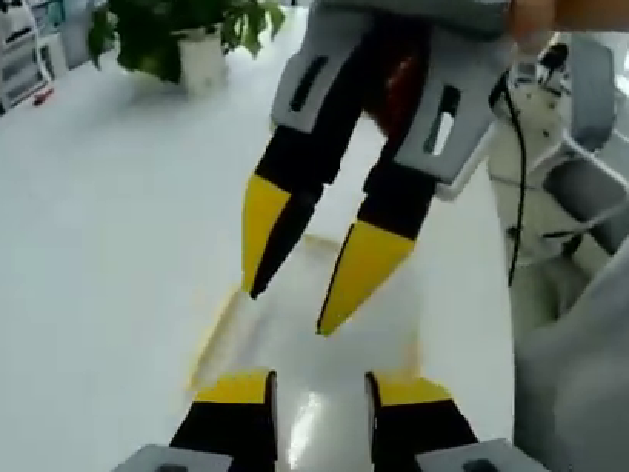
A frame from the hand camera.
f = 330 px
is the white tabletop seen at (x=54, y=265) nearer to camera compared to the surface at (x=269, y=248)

No.

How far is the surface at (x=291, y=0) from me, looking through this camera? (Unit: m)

1.685 meters.

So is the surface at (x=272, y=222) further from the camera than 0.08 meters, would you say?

Yes.

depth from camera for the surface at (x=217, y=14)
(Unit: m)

0.459 meters.

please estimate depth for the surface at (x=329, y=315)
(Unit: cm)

12.4 centimeters.

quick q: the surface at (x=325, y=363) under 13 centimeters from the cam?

No.

